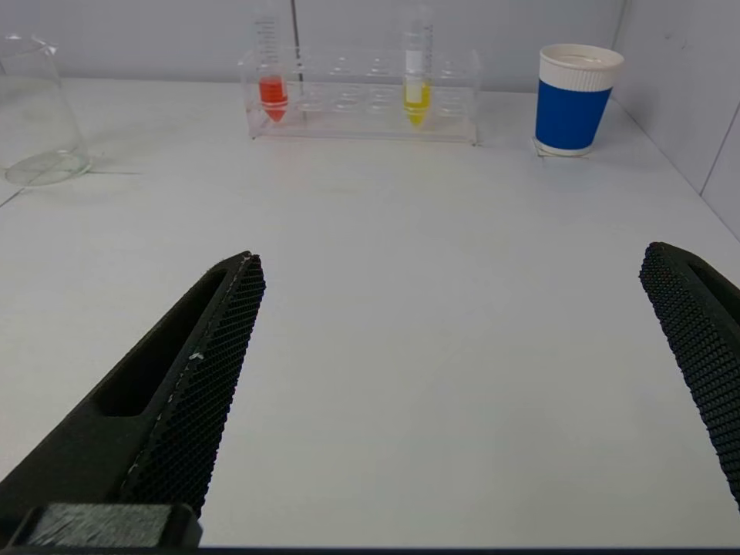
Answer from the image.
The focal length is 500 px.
depth reading for the point at (536, 179): 45.6 centimeters
camera depth of the point at (488, 461): 23.3 centimeters
which farther the point at (521, 166) vs the point at (148, 57): The point at (148, 57)
depth reading for the point at (649, 203): 42.0 centimeters
the point at (224, 500) z-depth: 22.5 centimeters
range to the point at (489, 270): 35.0 centimeters
